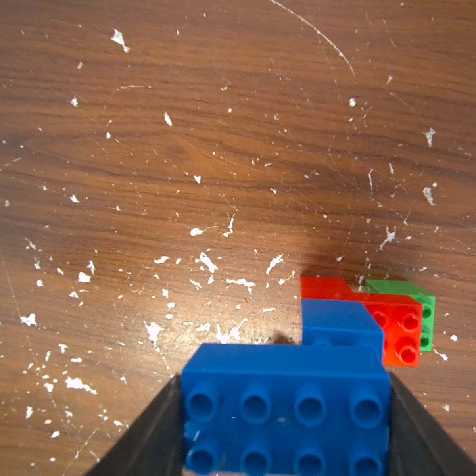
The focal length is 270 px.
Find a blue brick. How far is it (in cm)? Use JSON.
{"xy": [287, 409], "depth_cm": 7.9}
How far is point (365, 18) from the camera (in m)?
0.179
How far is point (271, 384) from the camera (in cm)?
7.9
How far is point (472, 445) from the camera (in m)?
0.203
